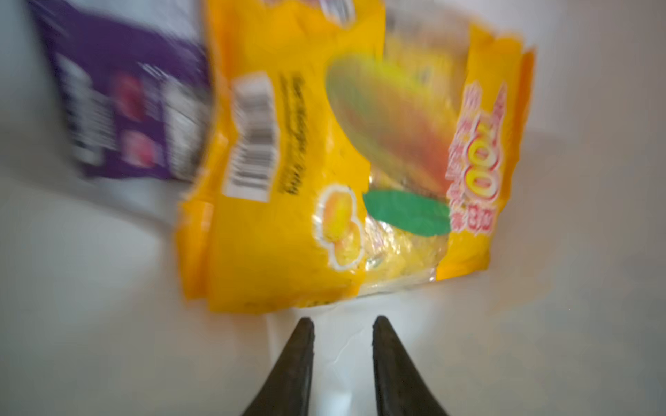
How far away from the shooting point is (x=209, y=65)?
10.1 cm

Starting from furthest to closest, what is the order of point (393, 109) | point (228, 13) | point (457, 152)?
1. point (457, 152)
2. point (393, 109)
3. point (228, 13)

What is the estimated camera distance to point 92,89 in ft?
0.30

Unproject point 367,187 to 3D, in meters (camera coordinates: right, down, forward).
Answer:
(0.017, -0.009, 0.115)

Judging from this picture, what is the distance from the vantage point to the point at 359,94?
0.10 metres

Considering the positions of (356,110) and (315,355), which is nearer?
(356,110)

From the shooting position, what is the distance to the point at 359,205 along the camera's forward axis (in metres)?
0.11

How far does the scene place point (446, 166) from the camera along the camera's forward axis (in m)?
0.13

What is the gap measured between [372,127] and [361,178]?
0.077ft

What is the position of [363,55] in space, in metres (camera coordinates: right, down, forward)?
(0.014, -0.063, 0.102)

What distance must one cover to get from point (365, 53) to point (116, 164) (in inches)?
4.64

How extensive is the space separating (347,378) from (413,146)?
0.14 metres

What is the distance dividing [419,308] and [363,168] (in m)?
0.12

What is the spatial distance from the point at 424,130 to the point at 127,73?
13.4cm

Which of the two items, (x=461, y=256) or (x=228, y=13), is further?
(x=461, y=256)

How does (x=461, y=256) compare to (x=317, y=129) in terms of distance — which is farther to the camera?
(x=461, y=256)

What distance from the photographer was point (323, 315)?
6.14 inches

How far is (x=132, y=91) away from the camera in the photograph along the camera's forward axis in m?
0.10

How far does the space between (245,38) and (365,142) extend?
63 millimetres

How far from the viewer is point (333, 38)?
0.10 m

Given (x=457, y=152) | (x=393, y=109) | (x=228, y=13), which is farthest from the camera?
(x=457, y=152)

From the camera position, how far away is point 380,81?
107 mm

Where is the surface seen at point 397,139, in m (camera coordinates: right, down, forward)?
(0.033, -0.033, 0.117)
